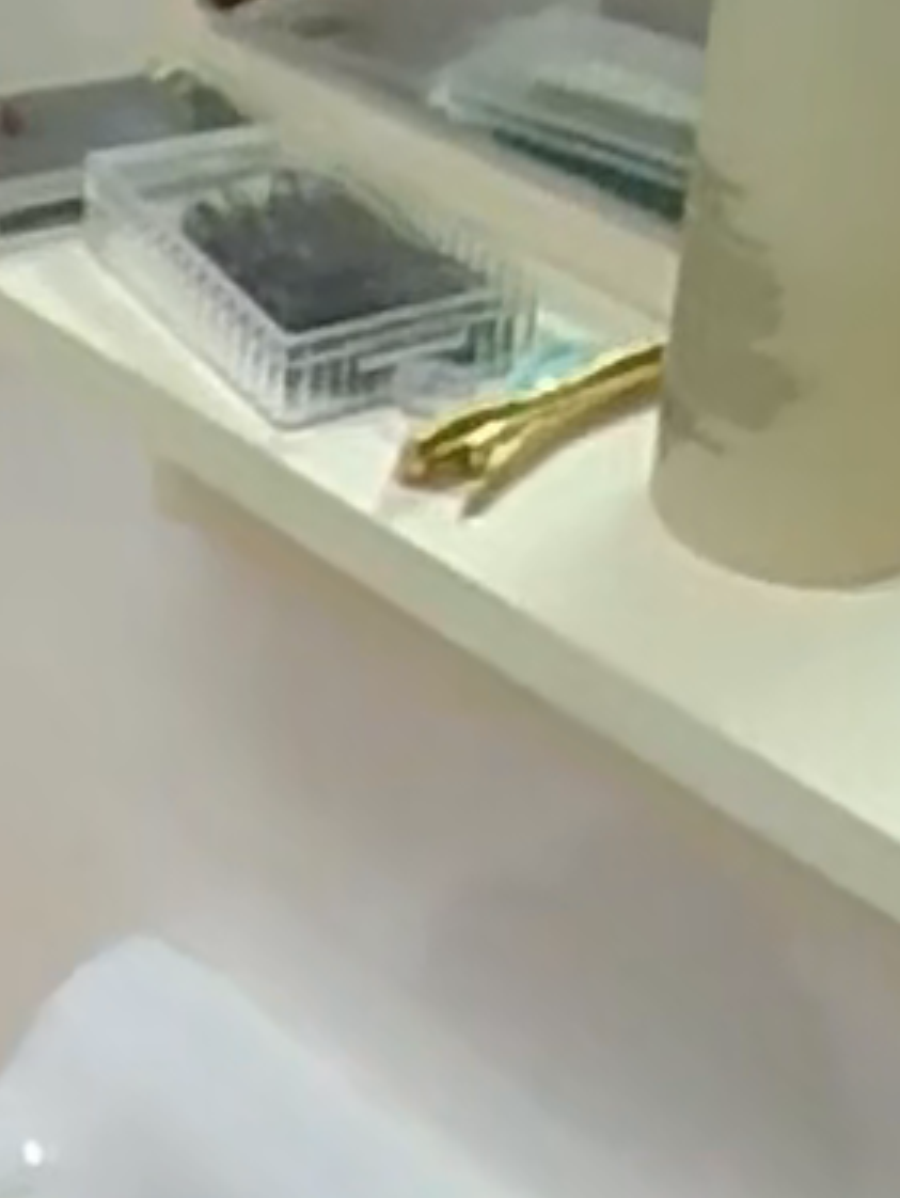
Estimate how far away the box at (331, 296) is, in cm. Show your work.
Opposite edges: (96, 155), (475, 394)
Physical span ≈ 8.1 cm
Span in the image = √((475 - 96)² + (394 - 155)²) = 448 px
Focal length ≈ 2510 px
Depth = focal length × physical span / span in the image = 2510 × 8.1 / 448 = 45.4 cm
